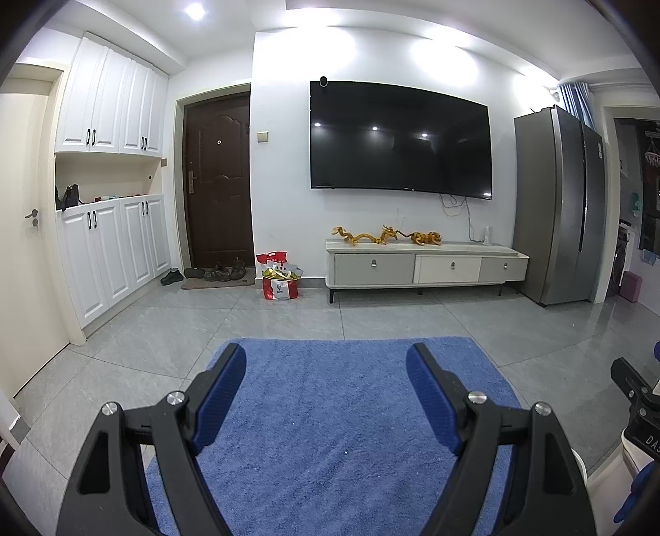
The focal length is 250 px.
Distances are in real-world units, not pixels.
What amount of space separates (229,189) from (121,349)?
188.8 cm

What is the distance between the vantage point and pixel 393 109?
1579 mm

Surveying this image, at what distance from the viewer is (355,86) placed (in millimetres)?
1519

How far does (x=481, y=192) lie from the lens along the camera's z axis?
5.854 ft

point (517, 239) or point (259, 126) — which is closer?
point (259, 126)

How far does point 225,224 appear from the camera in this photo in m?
2.539

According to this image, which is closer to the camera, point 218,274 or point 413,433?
point 413,433

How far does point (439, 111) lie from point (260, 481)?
7.594 ft

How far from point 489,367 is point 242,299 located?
1.820m

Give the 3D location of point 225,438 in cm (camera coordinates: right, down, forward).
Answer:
(-15.4, 24.5, 30.8)

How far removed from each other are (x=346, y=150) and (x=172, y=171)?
72.32 inches

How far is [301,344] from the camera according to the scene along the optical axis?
556 millimetres

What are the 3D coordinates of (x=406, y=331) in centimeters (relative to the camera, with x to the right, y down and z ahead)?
(48.5, 32.2, 145.9)

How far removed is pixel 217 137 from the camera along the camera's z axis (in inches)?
87.92

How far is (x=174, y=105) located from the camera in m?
1.876

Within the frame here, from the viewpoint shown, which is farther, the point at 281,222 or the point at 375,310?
the point at 281,222

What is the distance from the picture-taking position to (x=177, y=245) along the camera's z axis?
2.401 meters

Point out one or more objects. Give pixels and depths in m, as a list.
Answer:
- blue rug (330, 432): 0.332 m
- TV cabinet (425, 266): 1.770 m
